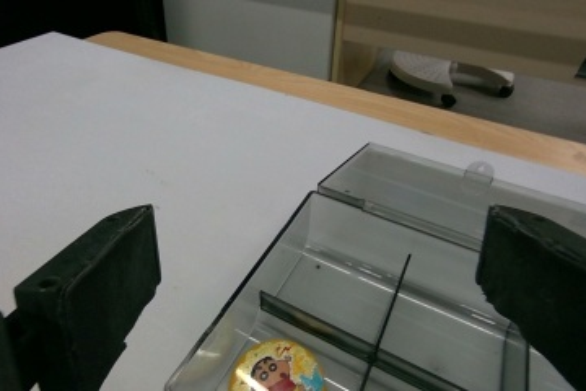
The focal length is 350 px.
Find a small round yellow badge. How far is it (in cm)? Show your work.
Pixel: (277, 367)
Opposite edges: (236, 364), (318, 364)
Size in the image = 318 - 236 = 82 px
Physical size: about 3.7 cm
Depth = focal length * physical size / size in the image = 350 * 3.7 / 82 = 15.8 cm
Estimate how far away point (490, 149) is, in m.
0.34
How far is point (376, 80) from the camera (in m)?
1.83
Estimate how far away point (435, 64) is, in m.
1.73
